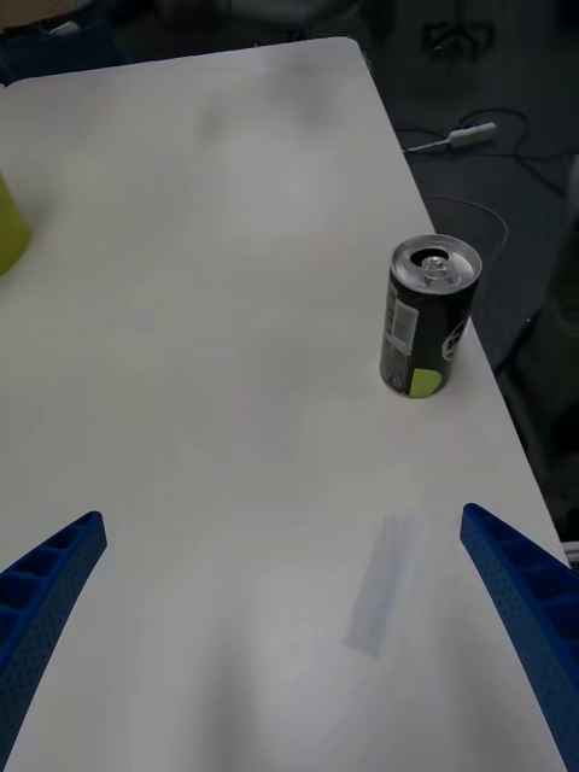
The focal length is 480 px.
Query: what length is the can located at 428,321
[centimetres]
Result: roughly 11.2 centimetres
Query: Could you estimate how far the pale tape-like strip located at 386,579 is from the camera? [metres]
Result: roughly 0.274 metres
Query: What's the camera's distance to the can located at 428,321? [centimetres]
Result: roughly 28.1 centimetres
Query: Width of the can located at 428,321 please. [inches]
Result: roughly 2.0 inches
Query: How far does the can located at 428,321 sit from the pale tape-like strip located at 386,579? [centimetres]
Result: roughly 15.3 centimetres
